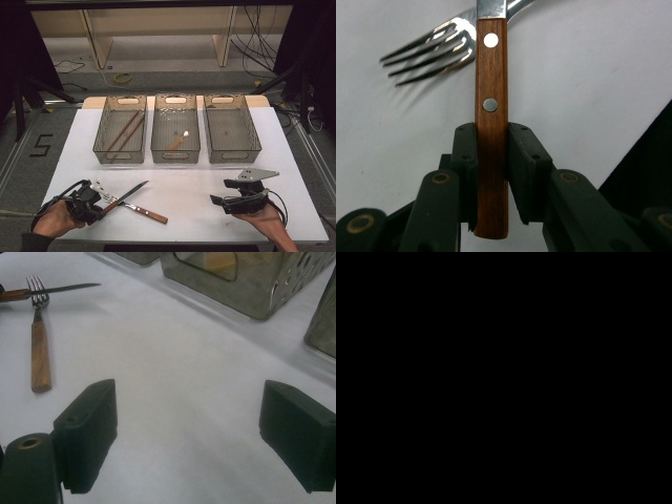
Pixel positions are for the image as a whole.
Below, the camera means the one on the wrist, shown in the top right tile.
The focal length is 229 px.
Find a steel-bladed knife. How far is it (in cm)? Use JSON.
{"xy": [491, 130], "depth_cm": 8.9}
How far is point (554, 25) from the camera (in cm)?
12.1
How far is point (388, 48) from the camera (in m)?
0.12
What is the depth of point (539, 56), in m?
0.12
